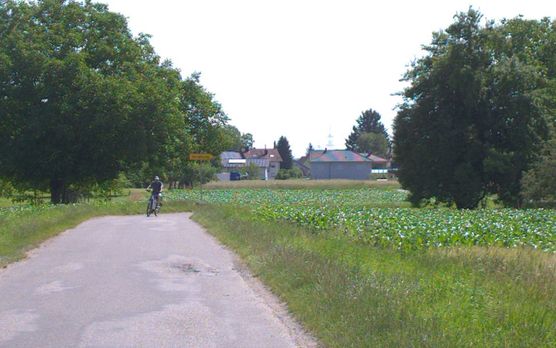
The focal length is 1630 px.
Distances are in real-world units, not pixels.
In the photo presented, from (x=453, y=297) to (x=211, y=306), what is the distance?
368 cm

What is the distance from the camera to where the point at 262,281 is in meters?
21.8

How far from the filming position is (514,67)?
263ft

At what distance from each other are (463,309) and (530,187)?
6756 cm

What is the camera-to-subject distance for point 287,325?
15526 millimetres

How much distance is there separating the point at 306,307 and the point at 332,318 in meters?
1.83

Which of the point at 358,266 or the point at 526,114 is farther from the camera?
the point at 526,114

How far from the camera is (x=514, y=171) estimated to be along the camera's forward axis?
79.1 meters

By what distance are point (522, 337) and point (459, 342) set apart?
3.05ft

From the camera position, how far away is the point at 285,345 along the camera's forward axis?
13.8 metres

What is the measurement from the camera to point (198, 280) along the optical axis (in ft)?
72.2

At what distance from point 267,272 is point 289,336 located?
8726 mm

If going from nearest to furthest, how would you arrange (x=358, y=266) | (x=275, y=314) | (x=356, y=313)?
(x=356, y=313), (x=275, y=314), (x=358, y=266)

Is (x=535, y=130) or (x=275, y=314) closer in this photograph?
(x=275, y=314)

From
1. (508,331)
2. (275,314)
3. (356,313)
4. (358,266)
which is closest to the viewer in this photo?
(508,331)

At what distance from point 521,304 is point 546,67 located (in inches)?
2616

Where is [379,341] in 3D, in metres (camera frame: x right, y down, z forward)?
(0.78, 1.28, 12.55)

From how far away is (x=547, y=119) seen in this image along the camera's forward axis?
260ft

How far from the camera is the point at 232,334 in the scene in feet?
48.5

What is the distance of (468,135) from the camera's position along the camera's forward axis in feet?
257

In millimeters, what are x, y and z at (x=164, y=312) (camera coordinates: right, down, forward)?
(-1186, 1426, 16955)

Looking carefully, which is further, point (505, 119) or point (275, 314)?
point (505, 119)

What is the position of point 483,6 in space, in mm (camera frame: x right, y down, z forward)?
(10050, -8138, 80200)
